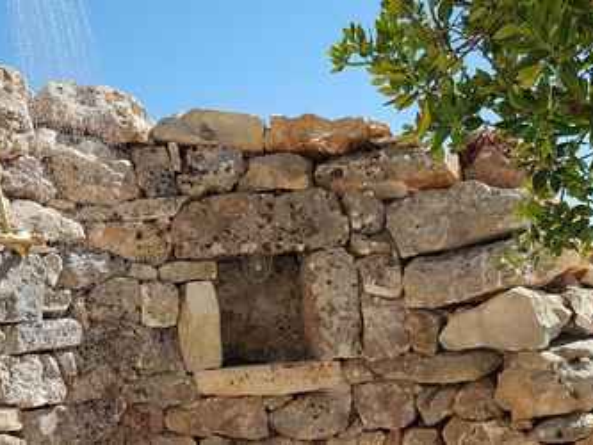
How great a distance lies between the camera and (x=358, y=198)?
11.3ft

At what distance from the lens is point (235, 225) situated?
11.2 feet

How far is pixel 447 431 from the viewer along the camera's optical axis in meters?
3.30

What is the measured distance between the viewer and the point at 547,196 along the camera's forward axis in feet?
5.52

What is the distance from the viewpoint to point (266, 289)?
3.64 m

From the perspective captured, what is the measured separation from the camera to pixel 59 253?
314 cm

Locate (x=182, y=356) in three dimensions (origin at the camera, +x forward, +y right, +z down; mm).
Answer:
(3335, -404, 478)

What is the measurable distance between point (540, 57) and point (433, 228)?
2.17 m

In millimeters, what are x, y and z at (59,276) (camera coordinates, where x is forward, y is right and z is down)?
(3129, -799, 184)

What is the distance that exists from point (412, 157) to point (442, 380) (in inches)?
30.8

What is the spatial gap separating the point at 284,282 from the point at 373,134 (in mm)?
649

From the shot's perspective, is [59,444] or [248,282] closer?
[59,444]

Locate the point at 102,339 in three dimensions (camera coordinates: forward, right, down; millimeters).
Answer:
(3235, -674, 406)

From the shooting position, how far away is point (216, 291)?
3525 mm

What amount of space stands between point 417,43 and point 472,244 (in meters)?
1.95

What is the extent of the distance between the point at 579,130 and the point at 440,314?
214cm

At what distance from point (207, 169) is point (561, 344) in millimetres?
1352

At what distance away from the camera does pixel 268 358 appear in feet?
11.8

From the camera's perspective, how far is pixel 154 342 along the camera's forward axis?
10.8 feet
